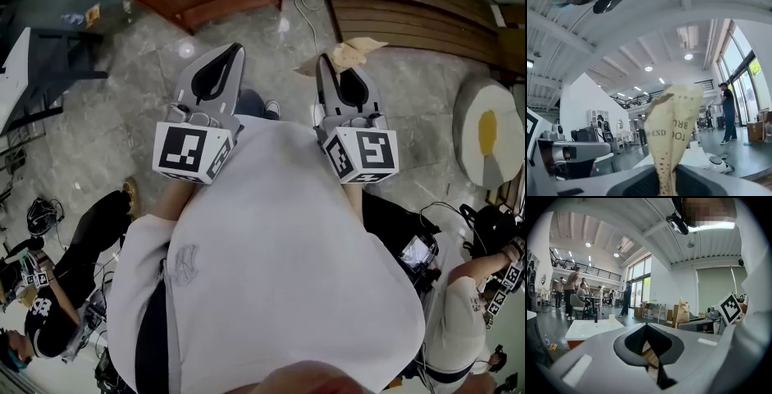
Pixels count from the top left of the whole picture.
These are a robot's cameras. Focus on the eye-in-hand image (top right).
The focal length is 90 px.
Give me the difference in range between the spot at column 740, row 105 and the spot at column 744, row 134, the first being farther. [m] Digits only.
1.25
how far away is the wrapper at column 672, row 118 from the camera in this shot
[m] Digits only.
0.09
Looking at this photo, what's the depth of the spot at column 696, row 157? [m] Digits only.
0.61
